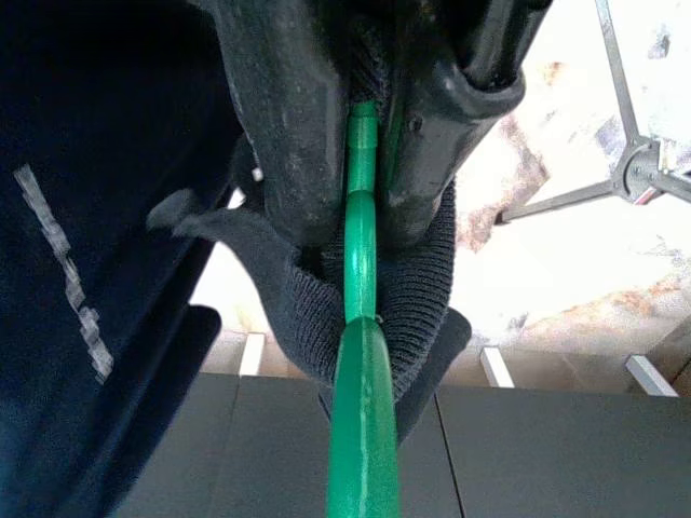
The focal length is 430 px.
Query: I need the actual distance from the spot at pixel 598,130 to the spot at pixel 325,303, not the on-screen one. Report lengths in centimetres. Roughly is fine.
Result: 90 centimetres.
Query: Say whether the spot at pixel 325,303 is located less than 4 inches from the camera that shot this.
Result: Yes.
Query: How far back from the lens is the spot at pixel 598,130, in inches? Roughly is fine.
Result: 31 inches.
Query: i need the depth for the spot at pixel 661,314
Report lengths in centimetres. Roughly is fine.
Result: 104 centimetres.
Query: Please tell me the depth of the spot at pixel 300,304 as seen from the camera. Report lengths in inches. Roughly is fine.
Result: 3 inches.
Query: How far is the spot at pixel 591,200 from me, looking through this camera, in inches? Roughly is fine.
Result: 24 inches.
